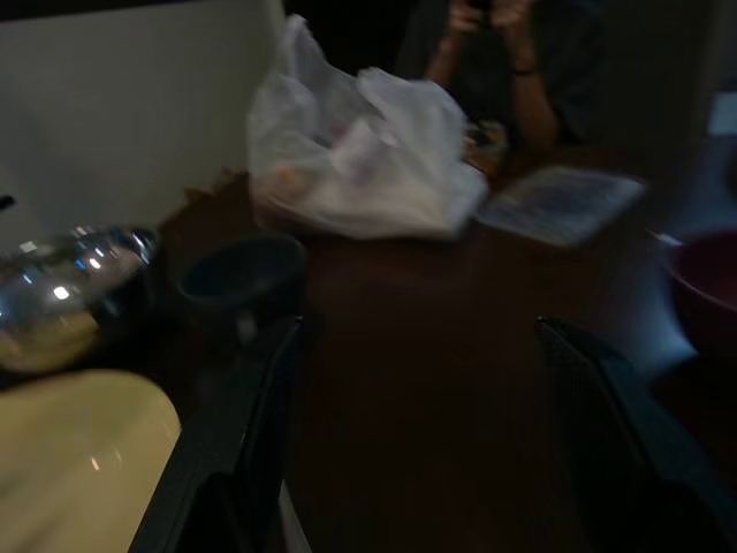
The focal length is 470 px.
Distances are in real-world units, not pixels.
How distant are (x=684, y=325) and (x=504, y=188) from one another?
298 millimetres

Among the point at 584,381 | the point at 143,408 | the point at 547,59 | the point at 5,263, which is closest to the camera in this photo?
the point at 584,381

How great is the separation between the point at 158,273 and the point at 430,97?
29.6 cm

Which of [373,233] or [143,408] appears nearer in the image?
[143,408]

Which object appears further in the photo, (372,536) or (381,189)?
(381,189)

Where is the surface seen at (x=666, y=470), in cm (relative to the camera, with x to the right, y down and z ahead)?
(4.0, 2.7, 6.3)

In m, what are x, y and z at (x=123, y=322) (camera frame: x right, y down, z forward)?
(-0.181, 0.038, 0.344)

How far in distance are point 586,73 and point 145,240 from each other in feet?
2.750

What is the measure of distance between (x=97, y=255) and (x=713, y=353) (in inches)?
17.44

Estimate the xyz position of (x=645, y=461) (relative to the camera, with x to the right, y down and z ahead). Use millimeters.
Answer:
(39, 27, 65)

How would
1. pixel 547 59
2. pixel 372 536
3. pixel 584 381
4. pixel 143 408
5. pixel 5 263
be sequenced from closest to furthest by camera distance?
pixel 584 381 → pixel 372 536 → pixel 143 408 → pixel 5 263 → pixel 547 59

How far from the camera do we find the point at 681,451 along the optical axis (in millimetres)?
66

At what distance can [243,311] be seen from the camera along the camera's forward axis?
0.295 meters

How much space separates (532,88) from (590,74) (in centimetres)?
15.2

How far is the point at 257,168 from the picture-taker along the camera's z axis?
1.549ft

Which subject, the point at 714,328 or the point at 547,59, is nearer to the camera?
the point at 714,328

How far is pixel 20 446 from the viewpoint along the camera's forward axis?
0.281 meters

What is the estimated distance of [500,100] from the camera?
35.59 inches

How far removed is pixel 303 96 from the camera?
48.7 centimetres

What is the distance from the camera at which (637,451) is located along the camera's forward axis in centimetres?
6.7

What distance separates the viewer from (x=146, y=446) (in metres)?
0.247

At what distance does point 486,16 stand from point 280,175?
1.772 ft

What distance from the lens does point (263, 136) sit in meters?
0.484
